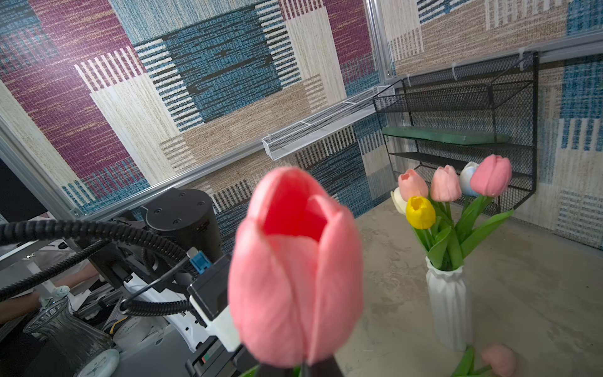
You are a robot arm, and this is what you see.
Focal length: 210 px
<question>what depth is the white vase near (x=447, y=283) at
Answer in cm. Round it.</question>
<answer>33</answer>
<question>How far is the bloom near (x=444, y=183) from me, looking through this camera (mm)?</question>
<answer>277</answer>
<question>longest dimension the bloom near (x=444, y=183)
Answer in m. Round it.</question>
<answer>0.04</answer>
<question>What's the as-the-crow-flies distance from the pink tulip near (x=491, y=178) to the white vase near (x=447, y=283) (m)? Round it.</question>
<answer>0.17</answer>
